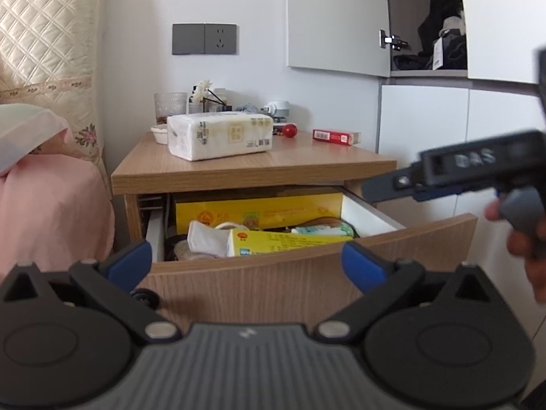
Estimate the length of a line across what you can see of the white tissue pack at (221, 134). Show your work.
Actual size ≈ 15.5 cm
Edges: (167, 138), (272, 132)
Size in the image = √((272 − 167)² + (138 − 132)²) = 105 px
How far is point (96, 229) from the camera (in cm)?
46.7
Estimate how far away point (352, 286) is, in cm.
23.0
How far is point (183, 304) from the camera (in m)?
0.20
